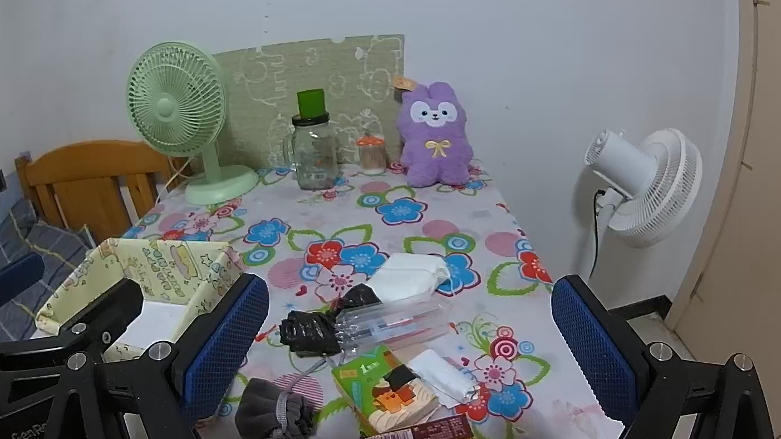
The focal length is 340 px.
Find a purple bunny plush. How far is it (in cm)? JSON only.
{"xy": [437, 136], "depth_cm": 63.5}
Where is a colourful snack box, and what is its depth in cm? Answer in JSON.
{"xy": [406, 416], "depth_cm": 20.5}
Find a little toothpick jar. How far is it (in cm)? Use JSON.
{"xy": [372, 152], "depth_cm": 68.0}
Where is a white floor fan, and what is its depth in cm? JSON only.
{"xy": [643, 182], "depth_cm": 61.4}
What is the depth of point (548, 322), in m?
0.318
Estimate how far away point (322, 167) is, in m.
0.633
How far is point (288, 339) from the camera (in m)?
0.272
